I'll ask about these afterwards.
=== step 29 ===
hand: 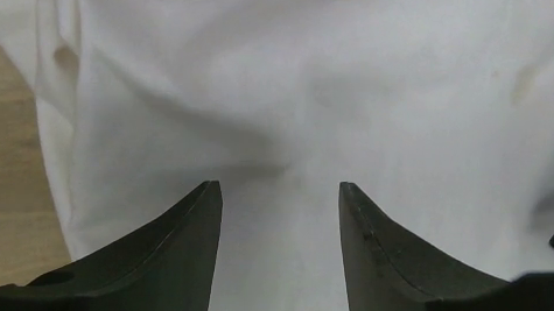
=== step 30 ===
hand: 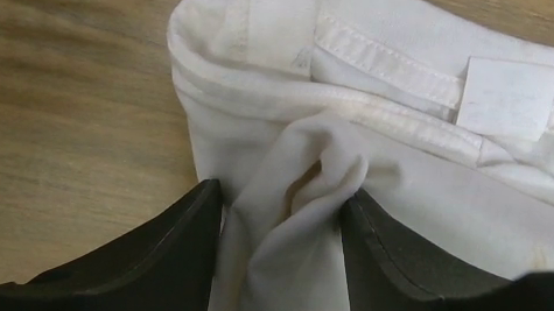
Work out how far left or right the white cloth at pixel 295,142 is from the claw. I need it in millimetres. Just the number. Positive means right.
+6
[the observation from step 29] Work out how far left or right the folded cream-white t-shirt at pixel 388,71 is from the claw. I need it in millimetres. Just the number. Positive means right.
+38
